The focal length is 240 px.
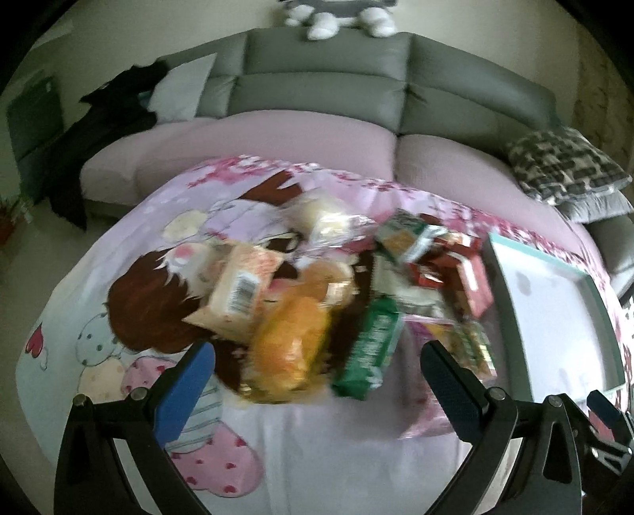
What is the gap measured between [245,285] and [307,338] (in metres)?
0.073

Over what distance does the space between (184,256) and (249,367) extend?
0.163 metres

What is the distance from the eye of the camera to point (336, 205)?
254 millimetres

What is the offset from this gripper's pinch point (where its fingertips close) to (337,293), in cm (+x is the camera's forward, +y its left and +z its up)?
(5.6, -1.7, 1.9)

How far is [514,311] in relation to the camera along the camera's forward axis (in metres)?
0.181

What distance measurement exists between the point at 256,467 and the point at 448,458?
0.142 meters

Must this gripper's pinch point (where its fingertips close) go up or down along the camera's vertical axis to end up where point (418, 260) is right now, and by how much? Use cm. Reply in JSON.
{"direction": "up", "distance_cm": 4.6}

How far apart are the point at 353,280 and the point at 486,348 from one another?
14.3cm

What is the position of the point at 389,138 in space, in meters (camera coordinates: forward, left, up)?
(0.734, -0.257, 0.471)

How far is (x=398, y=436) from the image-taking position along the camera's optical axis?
0.463 feet

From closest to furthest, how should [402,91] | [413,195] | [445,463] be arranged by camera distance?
[445,463] → [413,195] → [402,91]

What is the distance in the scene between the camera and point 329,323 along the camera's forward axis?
0.180 m

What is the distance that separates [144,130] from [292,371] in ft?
3.971

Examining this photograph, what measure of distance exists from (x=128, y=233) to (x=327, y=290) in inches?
11.46

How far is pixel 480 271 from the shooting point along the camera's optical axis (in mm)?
202

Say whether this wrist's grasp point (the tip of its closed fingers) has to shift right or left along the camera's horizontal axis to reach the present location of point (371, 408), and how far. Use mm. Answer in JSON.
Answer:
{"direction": "right", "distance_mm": 41}

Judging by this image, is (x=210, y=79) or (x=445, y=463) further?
(x=210, y=79)

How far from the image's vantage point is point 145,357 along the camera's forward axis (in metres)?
0.164

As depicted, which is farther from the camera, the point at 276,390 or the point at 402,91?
the point at 402,91

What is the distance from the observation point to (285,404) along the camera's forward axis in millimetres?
158

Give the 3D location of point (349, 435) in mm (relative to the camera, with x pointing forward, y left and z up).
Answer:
(144, -24, -115)

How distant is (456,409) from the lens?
0.225 ft

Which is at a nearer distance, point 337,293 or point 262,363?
point 262,363

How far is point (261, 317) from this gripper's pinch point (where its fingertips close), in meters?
0.075

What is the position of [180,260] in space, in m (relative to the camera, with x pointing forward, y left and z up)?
(0.239, 0.150, 0.014)

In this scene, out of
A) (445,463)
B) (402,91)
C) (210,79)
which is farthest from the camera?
(210,79)

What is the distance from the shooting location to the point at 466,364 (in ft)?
0.478
